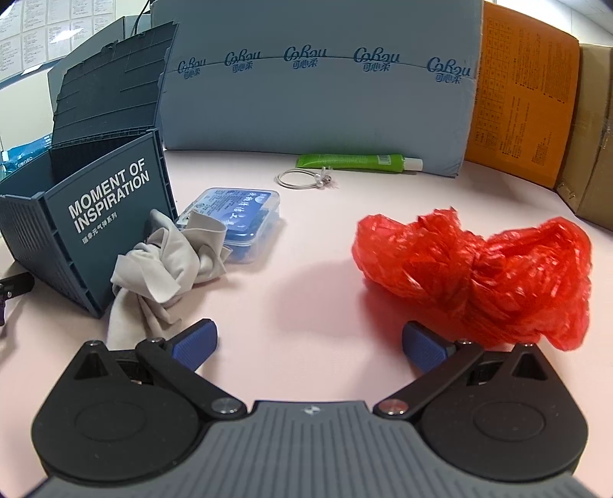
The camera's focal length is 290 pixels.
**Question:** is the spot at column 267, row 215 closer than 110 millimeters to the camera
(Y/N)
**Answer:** N

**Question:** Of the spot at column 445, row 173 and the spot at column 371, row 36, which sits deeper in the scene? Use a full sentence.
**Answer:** Comparing how far the spot at column 445, row 173 and the spot at column 371, row 36 are from the camera, the farther is the spot at column 445, row 173.

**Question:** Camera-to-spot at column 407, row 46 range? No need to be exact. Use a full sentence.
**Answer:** The spot at column 407, row 46 lies at roughly 240 millimeters from the camera.

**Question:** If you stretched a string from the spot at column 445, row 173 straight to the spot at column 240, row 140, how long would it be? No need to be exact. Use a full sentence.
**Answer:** Taking depth into account, the spot at column 445, row 173 and the spot at column 240, row 140 are 278 millimeters apart.

